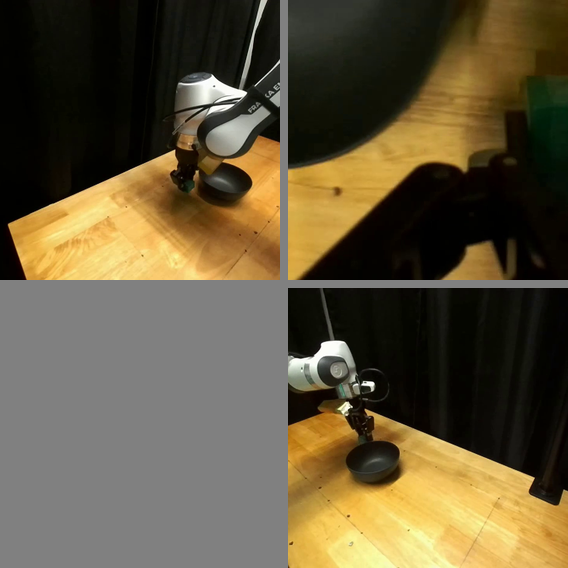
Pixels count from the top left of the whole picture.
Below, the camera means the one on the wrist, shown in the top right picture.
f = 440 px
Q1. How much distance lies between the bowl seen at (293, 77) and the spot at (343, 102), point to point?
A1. 3.3 cm.

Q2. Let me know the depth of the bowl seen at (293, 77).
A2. 20.9 cm.

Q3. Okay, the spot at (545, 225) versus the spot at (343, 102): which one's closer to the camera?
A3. The spot at (545, 225).

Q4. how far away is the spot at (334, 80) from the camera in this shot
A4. 20.1 cm.

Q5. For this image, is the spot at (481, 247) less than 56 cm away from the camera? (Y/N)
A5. Y.

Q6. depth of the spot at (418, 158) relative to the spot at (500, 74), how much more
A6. 3.2 cm.

